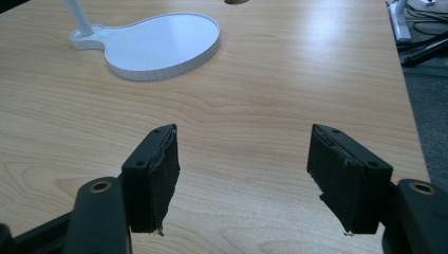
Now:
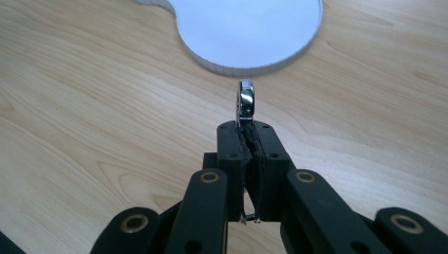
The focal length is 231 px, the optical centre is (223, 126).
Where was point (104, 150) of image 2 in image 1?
[14, 152]
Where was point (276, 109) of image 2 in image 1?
[185, 96]
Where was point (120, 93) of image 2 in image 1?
[46, 107]
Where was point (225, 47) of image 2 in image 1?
[142, 60]
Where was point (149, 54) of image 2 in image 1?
[79, 78]
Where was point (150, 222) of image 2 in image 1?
on the gripper
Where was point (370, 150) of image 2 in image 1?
[266, 109]
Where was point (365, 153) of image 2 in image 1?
[261, 112]
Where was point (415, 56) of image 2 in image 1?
[293, 49]
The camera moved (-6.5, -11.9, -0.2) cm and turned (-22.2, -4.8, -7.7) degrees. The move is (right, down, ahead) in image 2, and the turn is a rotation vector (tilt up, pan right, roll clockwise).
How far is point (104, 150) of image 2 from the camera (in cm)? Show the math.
In image 1: (14, 152)
Lens distortion: small
Corrected for the turn = (14, 152) rotated by (22.2, 4.8, 7.7) degrees = (41, 35)
Shift in y = 35 - 150 = -115 px
Pixels from centre = 35 - 126 = -91 px
Depth = (focal length * move down - pixels from centre * move ahead) / shift = (231 * (-11.9) - (-91) * (-0.2)) / (-115) = (-2748.9 - 18.2) / (-115) = -2767.1 / (-115) = 24.1 cm
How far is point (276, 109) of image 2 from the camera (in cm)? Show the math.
In image 1: (185, 96)
Lens distortion: small
Corrected for the turn = (185, 96) rotated by (22.2, 4.8, 7.7) degrees = (212, -9)
Shift in y = -9 - 109 = -118 px
Pixels from centre = -9 - 126 = -135 px
Depth = (focal length * move down - pixels from centre * move ahead) / shift = (231 * (-11.9) - (-135) * (-0.2)) / (-118) = (-2748.9 - 27) / (-118) = -2775.9 / (-118) = 23.5 cm
